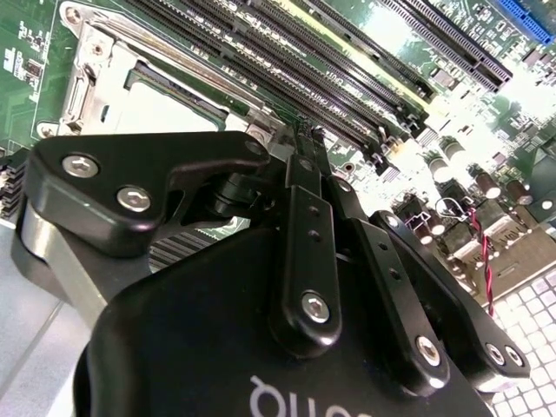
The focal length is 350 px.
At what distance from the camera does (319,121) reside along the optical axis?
148mm

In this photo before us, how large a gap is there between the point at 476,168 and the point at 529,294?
6.0cm

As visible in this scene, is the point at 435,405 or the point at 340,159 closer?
the point at 435,405

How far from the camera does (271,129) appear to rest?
15.1 cm

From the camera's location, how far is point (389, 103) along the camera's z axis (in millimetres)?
140

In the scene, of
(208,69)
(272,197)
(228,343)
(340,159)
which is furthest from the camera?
(340,159)

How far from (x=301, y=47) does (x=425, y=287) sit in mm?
96

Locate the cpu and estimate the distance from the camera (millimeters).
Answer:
[165, 114], 143 millimeters

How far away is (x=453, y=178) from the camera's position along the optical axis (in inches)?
6.48

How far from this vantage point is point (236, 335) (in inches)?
2.49

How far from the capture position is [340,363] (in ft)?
0.226

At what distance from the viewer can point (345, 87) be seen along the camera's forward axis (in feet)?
0.454

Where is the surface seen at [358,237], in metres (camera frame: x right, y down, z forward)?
(0.024, 0.009, 0.102)

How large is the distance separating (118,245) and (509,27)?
149 millimetres

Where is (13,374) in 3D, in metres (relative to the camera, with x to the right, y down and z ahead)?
(-0.113, 0.072, 0.146)

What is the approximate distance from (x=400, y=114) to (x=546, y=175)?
3.01 inches

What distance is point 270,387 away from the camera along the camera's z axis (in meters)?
0.058

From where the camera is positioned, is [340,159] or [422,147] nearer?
[422,147]
